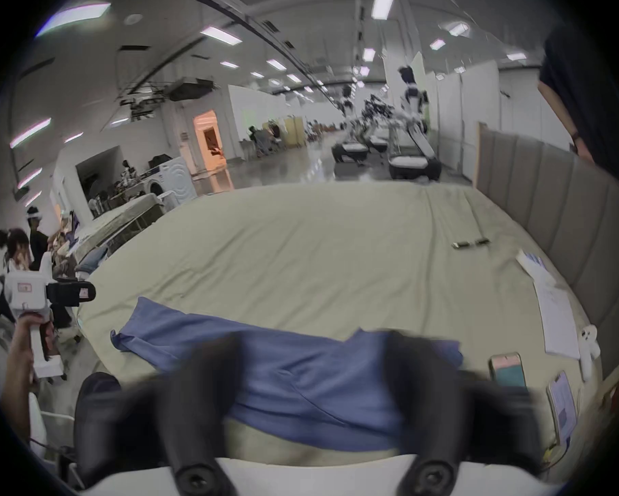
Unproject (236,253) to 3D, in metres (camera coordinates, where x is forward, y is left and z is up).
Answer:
(0.550, 0.217, -0.017)

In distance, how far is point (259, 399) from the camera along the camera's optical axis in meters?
0.206

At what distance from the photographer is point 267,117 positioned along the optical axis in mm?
7110

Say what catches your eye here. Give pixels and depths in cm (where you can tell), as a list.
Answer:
- padded headboard [568,219]
- shirt [302,388]: 21.4 cm

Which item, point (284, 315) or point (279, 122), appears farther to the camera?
point (279, 122)

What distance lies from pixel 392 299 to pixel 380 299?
0.023 m

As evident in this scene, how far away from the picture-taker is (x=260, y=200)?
3.046 ft

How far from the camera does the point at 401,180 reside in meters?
2.225

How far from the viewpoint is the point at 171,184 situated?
226.7 centimetres

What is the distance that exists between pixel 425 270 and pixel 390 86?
6202 millimetres

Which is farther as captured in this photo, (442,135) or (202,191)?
(202,191)

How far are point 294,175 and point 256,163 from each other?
8.918 ft

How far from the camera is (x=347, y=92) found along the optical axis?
114.65 inches

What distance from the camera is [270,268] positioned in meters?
0.475

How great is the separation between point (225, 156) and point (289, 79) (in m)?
4.169

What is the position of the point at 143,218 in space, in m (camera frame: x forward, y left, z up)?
(1.632, 1.859, 0.336)

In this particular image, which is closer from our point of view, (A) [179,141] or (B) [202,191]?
(B) [202,191]

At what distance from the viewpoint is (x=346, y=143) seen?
3504 mm
